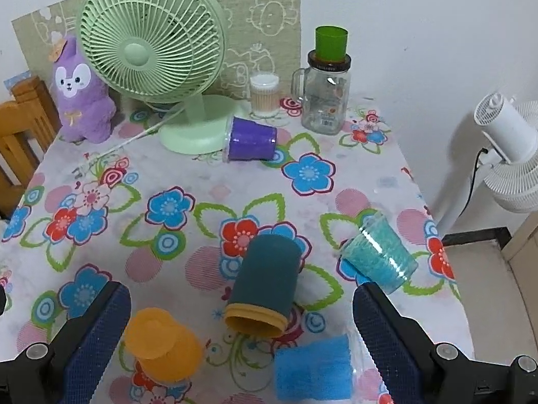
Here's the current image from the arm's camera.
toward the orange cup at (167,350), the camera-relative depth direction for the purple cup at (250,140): closer
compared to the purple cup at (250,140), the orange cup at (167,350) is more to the left in this shot.
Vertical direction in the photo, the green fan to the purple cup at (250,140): down.
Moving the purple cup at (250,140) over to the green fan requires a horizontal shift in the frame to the left.
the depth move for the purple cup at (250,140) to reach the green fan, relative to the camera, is closer
